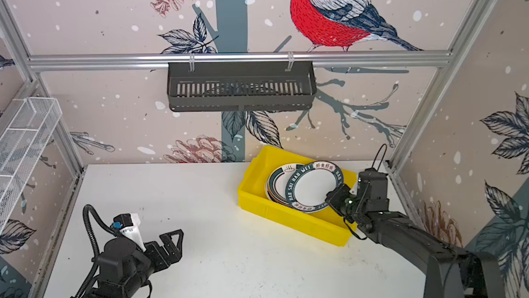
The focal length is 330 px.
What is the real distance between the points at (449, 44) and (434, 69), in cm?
7.9
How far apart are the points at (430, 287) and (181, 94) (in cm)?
76.1
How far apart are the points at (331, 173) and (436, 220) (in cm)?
37.5
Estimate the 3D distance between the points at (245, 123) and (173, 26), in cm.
39.5
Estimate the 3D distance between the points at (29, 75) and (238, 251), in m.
0.806
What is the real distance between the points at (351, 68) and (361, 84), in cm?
6.6
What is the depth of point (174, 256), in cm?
71.6
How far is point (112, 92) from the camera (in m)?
1.066
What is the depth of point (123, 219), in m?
0.707
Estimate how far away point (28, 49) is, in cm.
94.8
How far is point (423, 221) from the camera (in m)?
1.126
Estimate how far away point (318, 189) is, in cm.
104.8
